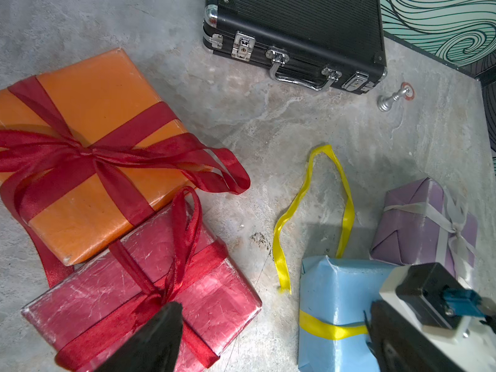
Are my fingertips within 0.092m of the orange box at pixel [98, 90]? Answer yes or no.
no
Please report the distance between the fingertips and the silvery white bow.
around 0.364m
sideways offset the red box at pixel [220, 301] vs gripper
left: 0.051m
How far apart sideways are the gripper tips and the light blue box at pixel [340, 284], and in what direction?
right: 0.075m
Estimate how much forward motion is left before the fingertips draw even with the light blue box at pixel [340, 284].
around 0.106m
